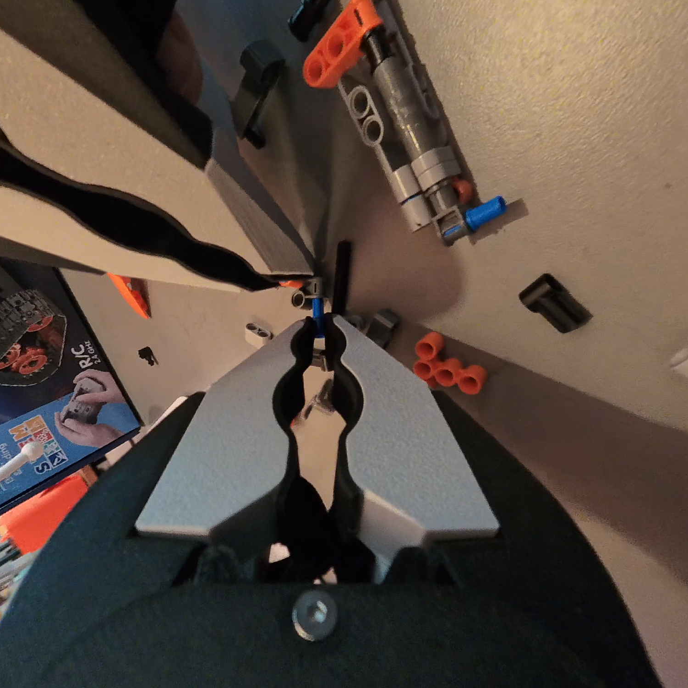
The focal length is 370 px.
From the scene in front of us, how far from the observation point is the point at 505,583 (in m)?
0.06

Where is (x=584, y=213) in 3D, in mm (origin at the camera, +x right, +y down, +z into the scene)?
(59, -32, 97)

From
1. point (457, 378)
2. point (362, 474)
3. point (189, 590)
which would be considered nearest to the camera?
point (189, 590)

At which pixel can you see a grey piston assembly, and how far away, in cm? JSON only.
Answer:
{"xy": [403, 124], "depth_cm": 9.7}

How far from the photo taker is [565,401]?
0.12 meters

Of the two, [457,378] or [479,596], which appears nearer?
[479,596]

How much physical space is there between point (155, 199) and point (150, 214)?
2.9 cm

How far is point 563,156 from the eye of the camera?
9.5 centimetres

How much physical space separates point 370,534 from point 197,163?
8.8cm

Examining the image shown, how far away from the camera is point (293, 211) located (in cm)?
14.8

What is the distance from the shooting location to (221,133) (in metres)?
0.09

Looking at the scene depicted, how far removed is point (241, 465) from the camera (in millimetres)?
73

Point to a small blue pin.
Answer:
[318,312]

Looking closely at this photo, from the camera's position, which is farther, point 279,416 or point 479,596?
point 279,416

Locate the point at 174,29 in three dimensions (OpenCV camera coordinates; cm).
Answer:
(-3.9, -7.2, 8.5)

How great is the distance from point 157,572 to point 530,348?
11.1cm

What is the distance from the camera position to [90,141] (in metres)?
0.08

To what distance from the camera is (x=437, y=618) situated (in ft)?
0.16

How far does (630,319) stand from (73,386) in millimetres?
395
